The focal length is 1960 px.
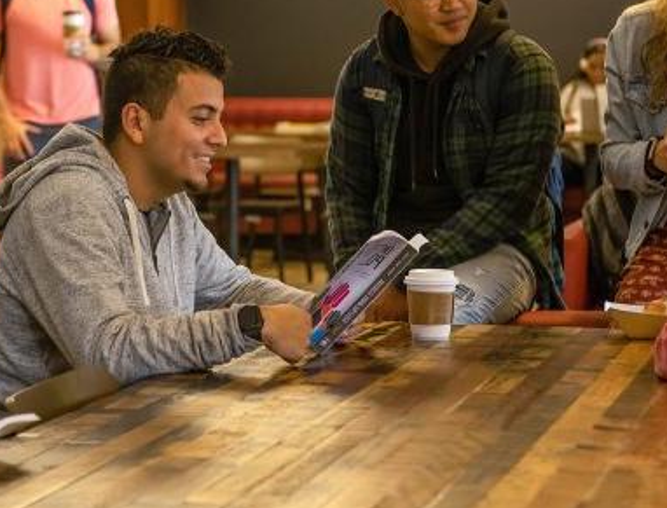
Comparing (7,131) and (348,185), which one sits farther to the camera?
(7,131)

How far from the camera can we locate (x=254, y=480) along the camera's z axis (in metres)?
2.45

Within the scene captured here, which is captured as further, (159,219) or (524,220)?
(524,220)

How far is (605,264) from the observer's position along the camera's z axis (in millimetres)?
5534

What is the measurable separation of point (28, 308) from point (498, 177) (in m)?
1.80

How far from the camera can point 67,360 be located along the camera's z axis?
3.51 m

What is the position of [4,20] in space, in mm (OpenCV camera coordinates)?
(-1430, -1017, 8477)

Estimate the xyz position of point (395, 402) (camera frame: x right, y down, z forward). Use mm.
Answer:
(96, 231, 3063)

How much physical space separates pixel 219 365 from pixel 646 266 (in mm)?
1638

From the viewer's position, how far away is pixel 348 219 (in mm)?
5154

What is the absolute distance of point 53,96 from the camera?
842 centimetres

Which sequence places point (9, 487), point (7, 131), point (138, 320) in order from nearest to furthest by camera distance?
point (9, 487) < point (138, 320) < point (7, 131)

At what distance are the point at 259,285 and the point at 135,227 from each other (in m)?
0.50

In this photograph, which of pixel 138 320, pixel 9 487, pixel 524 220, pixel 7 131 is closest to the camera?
pixel 9 487

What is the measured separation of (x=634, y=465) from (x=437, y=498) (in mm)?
357

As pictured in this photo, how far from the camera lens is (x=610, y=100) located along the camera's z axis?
16.3ft

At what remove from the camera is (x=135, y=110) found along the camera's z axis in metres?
3.69

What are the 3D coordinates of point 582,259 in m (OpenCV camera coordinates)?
(0.81, 0.02, 6.44)

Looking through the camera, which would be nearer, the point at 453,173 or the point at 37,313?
the point at 37,313

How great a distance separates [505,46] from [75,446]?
2621mm

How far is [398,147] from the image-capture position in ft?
16.7

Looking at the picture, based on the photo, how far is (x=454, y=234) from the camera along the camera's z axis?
4916mm

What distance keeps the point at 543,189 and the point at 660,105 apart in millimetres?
400
